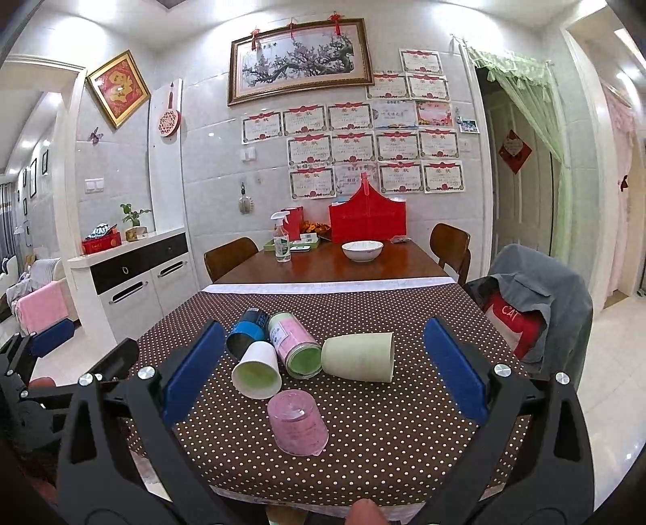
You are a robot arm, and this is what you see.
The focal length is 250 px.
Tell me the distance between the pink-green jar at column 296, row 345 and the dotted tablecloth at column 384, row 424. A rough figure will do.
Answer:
179 mm
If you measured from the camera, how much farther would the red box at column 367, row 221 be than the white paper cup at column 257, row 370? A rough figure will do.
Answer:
976 mm
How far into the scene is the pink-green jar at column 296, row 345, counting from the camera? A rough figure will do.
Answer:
365 mm
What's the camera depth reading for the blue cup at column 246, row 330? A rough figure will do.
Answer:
413 mm
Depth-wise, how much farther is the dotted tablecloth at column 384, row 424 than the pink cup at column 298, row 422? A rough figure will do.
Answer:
47 mm
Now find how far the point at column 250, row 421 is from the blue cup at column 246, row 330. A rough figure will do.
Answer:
169 mm
